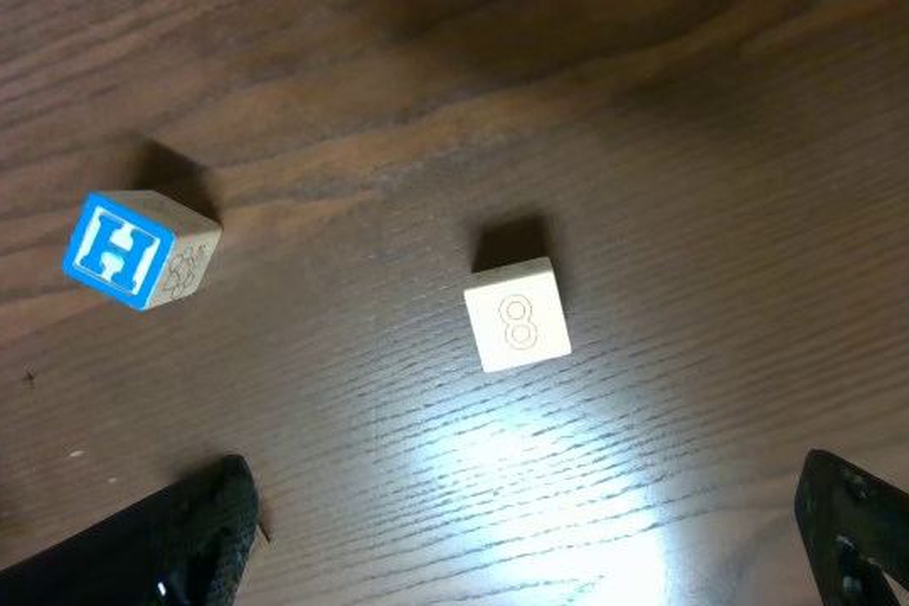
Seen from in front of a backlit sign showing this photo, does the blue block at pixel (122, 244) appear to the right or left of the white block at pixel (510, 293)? left
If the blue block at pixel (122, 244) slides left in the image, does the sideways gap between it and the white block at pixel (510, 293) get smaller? no
